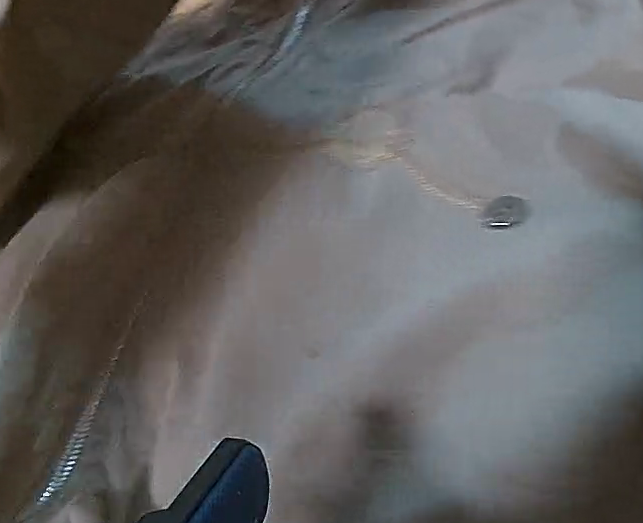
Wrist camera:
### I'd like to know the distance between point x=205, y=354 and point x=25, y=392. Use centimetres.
The distance is about 8.2 centimetres.

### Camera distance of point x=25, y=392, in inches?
Maybe 8.5 inches.

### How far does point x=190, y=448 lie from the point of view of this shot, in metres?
Maybe 0.177 metres.

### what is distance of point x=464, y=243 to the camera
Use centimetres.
Close to 18.7 centimetres.

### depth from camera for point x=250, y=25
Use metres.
About 0.351 metres from the camera.

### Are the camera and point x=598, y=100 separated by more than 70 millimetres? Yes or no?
Yes

